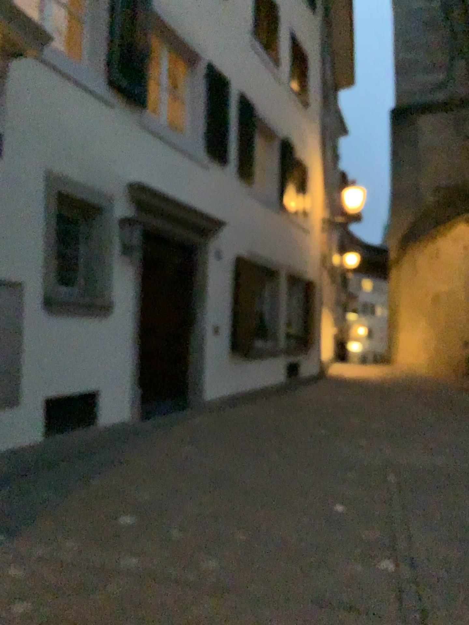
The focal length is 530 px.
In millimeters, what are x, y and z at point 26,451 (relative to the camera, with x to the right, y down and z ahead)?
(-1755, 1241, 4527)

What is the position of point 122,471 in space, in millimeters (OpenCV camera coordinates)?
(-941, 1400, 4504)

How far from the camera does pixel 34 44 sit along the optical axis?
310 centimetres

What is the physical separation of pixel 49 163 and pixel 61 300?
3.98ft

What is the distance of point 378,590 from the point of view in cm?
277

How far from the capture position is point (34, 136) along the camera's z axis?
4.50m

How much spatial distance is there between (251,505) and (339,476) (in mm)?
1165

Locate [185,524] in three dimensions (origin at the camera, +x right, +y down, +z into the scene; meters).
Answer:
(-0.31, 1.43, 3.47)

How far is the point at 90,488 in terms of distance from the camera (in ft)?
13.3

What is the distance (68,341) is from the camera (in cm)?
496

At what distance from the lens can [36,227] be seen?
4543 millimetres

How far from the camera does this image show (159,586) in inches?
106

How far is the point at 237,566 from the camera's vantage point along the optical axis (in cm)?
295

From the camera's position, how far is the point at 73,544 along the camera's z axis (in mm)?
3115

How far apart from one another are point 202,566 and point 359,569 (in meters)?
0.88
